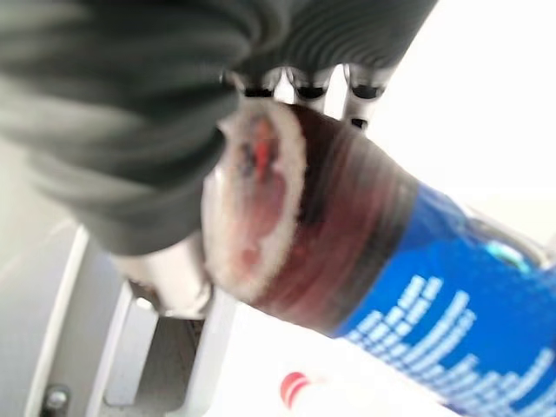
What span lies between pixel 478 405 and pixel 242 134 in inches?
4.12

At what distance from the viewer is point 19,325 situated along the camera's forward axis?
170mm

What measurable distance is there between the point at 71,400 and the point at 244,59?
0.23 m

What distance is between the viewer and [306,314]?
79 millimetres

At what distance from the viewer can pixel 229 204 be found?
7.7cm

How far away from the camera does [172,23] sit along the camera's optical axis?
0.136 ft

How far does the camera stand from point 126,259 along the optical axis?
0.231 feet

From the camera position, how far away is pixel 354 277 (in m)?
0.07

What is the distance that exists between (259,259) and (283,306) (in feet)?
0.05

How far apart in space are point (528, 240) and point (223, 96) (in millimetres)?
95

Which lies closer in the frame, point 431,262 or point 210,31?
point 210,31

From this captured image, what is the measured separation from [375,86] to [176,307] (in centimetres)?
10.9

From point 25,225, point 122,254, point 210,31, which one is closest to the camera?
point 210,31

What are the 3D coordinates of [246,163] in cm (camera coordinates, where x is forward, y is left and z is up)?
(7.8, 0.5, 1.7)

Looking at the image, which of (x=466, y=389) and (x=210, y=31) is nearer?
(x=210, y=31)

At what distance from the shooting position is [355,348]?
3.36 inches

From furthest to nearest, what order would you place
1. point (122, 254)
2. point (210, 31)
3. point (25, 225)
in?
point (25, 225), point (122, 254), point (210, 31)

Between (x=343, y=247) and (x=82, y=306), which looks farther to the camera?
(x=82, y=306)

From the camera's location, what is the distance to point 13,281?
17.1cm

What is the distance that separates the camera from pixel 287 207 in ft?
0.24

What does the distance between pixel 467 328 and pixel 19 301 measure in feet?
0.76

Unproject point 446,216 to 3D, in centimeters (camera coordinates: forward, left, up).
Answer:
(7.6, -5.0, 0.1)

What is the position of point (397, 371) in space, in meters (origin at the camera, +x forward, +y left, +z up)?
(0.083, -0.040, -0.045)
